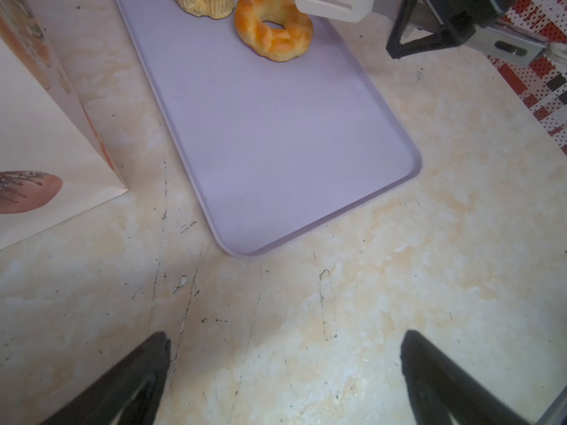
closer to camera (the spot at (29, 403) vs the spot at (497, 146)) - The spot at (29, 403).
farther item, the spot at (145, 311) vs the spot at (279, 149) - The spot at (279, 149).
the spot at (163, 266) observed depth - 20 centimetres.
the spot at (46, 128) depth (from camera) - 13 centimetres.
